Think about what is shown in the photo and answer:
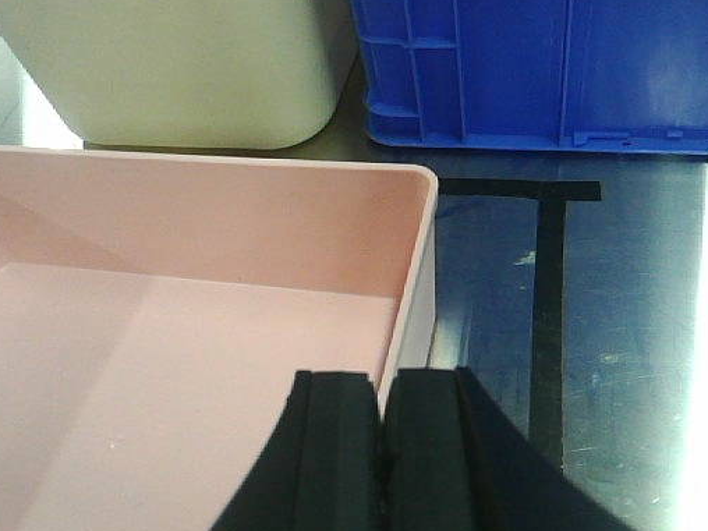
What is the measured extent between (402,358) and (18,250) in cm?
30.6

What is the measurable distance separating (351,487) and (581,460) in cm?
27.0

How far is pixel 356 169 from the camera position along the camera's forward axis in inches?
13.09

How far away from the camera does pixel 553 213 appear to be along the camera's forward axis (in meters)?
0.427

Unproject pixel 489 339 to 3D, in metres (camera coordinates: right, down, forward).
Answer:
(0.074, 0.040, 0.375)

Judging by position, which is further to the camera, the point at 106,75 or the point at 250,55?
the point at 106,75

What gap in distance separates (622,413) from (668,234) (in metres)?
0.123

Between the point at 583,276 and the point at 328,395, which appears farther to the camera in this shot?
the point at 583,276

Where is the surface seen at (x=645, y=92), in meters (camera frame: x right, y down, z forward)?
(0.178, -0.106, 0.413)

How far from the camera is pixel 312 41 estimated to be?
45.4 cm

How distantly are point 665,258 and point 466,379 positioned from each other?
325mm

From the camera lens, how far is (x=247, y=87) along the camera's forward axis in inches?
17.98

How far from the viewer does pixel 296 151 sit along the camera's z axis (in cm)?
50.4

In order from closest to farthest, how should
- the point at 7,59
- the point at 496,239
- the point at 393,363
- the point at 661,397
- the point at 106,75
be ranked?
the point at 393,363 → the point at 661,397 → the point at 496,239 → the point at 106,75 → the point at 7,59

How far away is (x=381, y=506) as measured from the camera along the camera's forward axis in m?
0.083

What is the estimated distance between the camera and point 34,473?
369 millimetres

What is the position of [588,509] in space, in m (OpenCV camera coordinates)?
(0.026, 0.027, 0.077)

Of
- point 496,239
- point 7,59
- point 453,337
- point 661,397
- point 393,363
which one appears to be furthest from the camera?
point 7,59

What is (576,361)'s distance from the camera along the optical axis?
14.08 inches

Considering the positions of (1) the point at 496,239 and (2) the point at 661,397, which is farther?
(1) the point at 496,239

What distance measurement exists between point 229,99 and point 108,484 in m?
0.252

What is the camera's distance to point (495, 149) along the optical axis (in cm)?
47.1

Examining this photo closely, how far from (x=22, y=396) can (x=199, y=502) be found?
0.438 ft
